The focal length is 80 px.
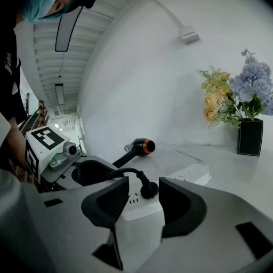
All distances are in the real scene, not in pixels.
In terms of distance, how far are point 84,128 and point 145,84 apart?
2.838 m

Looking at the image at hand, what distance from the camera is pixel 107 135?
45.00 inches

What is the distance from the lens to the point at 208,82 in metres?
0.191

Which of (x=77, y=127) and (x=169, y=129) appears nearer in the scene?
(x=169, y=129)

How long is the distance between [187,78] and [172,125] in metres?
0.266

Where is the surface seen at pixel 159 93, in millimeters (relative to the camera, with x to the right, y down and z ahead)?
(135, -259, 446)

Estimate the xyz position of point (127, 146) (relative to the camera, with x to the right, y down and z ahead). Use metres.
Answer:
(-0.055, 0.061, 0.495)

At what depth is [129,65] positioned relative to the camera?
1.808 feet

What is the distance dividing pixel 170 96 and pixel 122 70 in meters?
0.542

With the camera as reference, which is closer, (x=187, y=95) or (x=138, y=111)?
(x=187, y=95)

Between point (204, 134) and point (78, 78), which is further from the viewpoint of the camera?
point (78, 78)

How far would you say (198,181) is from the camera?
0.128m

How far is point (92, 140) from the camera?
197.7cm

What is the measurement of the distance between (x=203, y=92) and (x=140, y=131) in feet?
1.612

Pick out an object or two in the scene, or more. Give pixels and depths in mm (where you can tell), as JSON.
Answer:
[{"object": "black vase", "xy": [249, 137]}, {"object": "plug", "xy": [150, 189], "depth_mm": 122}]

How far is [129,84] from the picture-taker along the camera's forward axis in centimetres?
60.4

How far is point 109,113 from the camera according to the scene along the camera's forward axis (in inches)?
37.89

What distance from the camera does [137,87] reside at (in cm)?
55.0
